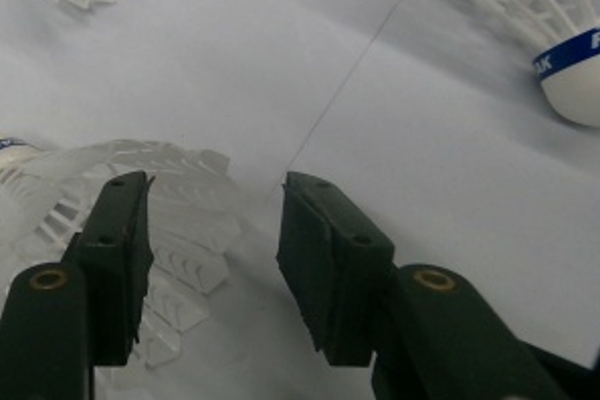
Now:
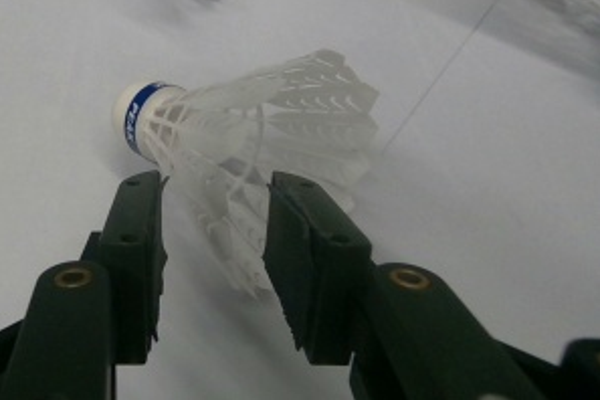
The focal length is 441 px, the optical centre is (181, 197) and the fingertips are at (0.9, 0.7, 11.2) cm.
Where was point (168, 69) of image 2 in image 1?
[36, 104]
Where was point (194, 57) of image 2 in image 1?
[65, 87]
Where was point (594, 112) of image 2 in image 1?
[500, 139]
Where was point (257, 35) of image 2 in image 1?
[135, 55]
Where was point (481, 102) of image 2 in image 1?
[378, 131]
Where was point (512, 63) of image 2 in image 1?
[413, 80]
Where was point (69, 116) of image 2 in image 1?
out of view
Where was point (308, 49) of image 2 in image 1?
[189, 70]
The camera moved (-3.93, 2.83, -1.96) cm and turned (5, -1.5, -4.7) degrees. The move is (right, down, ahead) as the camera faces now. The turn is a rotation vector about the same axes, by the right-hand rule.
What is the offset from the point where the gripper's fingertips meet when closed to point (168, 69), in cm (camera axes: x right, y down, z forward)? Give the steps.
Match in image 1: (36, 104)
Lens distortion: small
Without the rotation = (36, 104) rotated by (-5, 1.5, 4.7) degrees = (57, 133)
Disparity in x = 57 − 168 = -111 px
Pixels from centre = 57 − 181 = -124 px
Depth = (focal length × move right − pixels from centre × move ahead) ÷ disparity = (441 × (-3.93) − (-124) × (-1.96)) ÷ (-111) = (-1733.13 − 243.04) ÷ (-111) = -1976.17 ÷ (-111) = 17.8 cm
Right of the camera = (x − centre x) × depth ÷ focal length = (168 − 181) × 17.8 ÷ 441 = -0.5 cm
Down from the camera = (y − centre y) × depth ÷ focal length = (69 − 197) × 17.8 ÷ 441 = -5.2 cm
From the fingertips = (right, down, depth) − fingertips = (-0.5, -5.2, 17.8) − (0.9, 0.7, 11.2) = (-1.4, -5.9, 6.6) cm
Would the fingertips close on that exact spot? no
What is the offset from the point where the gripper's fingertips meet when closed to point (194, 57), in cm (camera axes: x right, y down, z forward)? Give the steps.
Match in image 1: (65, 87)
Lens distortion: small
Without the rotation = (65, 87) rotated by (-5, 1.5, 4.7) degrees = (87, 119)
Disparity in x = 87 − 194 = -107 px
Pixels from centre = 87 − 181 = -94 px
Depth = (focal length × move right − pixels from centre × move ahead) ÷ disparity = (441 × (-3.93) − (-94) × (-1.96)) ÷ (-107) = (-1733.13 − 184.24) ÷ (-107) = -1917.37 ÷ (-107) = 17.9 cm
Right of the camera = (x − centre x) × depth ÷ focal length = (194 − 181) × 17.9 ÷ 441 = 0.5 cm
Down from the camera = (y − centre y) × depth ÷ focal length = (57 − 197) × 17.9 ÷ 441 = -5.7 cm
From the fingertips = (right, down, depth) − fingertips = (0.5, -5.7, 17.9) − (0.9, 0.7, 11.2) = (-0.4, -6.4, 6.7) cm
Would the fingertips close on that exact spot? no
